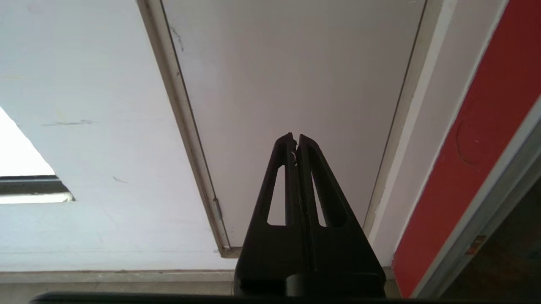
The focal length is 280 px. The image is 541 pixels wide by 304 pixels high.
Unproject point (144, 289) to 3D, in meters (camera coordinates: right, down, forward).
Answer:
(-0.543, 0.584, 1.162)

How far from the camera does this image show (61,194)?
0.887m

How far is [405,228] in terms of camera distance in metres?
0.903

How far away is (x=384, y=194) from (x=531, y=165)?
0.390 meters

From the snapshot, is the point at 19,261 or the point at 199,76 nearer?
the point at 199,76

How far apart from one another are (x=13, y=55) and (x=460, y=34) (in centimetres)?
89.7

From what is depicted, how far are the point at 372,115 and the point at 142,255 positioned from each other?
1010mm

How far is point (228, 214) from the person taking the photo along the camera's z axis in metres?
0.947

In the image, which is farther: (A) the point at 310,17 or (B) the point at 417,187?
(B) the point at 417,187

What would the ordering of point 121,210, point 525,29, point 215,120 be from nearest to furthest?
point 525,29, point 215,120, point 121,210

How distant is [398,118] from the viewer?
67.9 centimetres

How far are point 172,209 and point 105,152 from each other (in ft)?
0.896

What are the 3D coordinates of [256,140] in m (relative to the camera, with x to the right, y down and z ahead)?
(-0.038, -0.036, 0.730)

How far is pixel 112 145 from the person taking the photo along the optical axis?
2.348 ft

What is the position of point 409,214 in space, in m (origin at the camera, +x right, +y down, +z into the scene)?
(0.439, 0.191, 0.859)

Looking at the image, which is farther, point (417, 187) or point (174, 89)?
point (417, 187)

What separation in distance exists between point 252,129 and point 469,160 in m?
0.498

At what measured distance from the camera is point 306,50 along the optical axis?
572 mm

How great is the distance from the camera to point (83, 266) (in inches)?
45.94

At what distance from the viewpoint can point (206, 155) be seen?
0.767 meters

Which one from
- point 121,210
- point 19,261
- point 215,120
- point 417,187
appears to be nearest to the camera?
point 215,120

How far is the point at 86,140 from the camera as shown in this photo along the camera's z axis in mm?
705

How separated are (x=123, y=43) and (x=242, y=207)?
586 mm
